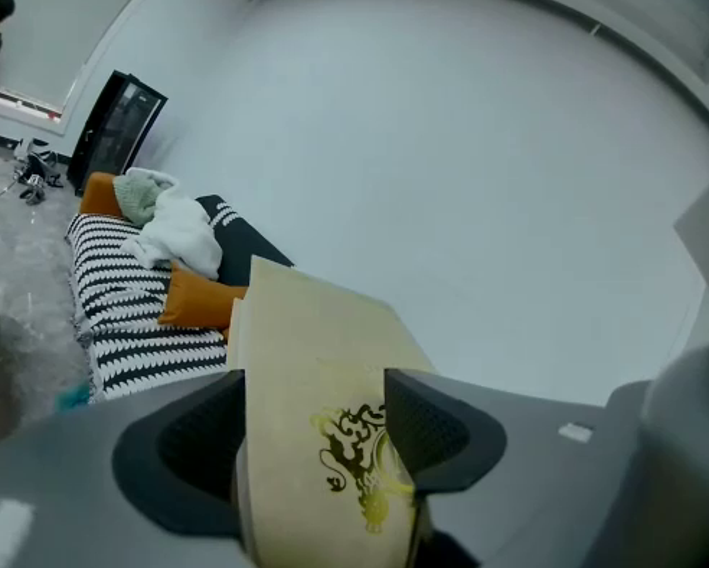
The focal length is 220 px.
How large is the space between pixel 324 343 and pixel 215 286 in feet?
2.116

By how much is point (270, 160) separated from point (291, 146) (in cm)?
13.8

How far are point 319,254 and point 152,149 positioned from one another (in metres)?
2.438

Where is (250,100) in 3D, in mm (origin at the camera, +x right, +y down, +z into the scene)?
(-634, -1190, 1019)

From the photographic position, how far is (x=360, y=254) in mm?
806

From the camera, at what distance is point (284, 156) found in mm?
921

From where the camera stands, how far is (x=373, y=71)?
0.788 meters

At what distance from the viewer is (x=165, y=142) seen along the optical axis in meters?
1.365

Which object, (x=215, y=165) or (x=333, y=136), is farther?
(x=215, y=165)

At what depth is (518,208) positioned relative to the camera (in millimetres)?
647

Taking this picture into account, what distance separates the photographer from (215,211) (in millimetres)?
948

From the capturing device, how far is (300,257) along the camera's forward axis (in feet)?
2.884

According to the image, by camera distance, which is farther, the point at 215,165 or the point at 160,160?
the point at 160,160

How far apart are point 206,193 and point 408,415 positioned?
1.509m

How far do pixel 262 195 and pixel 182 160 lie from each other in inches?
42.35

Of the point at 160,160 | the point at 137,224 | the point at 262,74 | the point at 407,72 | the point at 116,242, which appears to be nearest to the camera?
the point at 116,242

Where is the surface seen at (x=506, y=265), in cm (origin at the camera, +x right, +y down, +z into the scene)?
(50.1, -5.1, 66.2)

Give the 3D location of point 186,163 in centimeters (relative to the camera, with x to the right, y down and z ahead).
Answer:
(-124.6, -91.2, 120.0)

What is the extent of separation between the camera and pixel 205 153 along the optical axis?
1129mm

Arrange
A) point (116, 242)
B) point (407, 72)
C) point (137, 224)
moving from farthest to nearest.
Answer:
point (407, 72)
point (137, 224)
point (116, 242)

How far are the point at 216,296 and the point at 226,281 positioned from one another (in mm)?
265

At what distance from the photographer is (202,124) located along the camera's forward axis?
1170 mm
